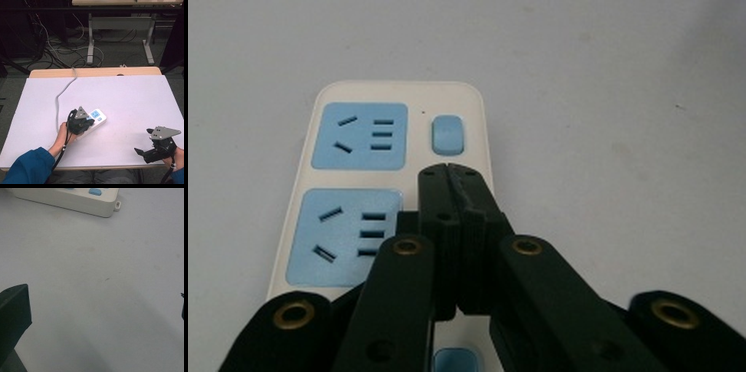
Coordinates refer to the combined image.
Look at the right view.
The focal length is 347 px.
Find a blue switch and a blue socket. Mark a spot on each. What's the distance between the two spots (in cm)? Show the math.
Blue switch: at (446, 134), depth: about 12.9 cm
Blue socket: at (344, 235), depth: about 11.0 cm
Gap across the image: about 4.9 cm
Depth gap = 12.9 - 11.0 = 1.9 cm
Distance = sqrt(gap across the image^2 + depth gap^2) = sqrt(4.9^2 + 1.9^2) = 5.3 cm
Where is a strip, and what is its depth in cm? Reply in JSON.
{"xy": [396, 96], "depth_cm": 14.3}
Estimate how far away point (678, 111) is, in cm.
17.6
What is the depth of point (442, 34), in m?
0.209
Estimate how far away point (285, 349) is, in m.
0.053
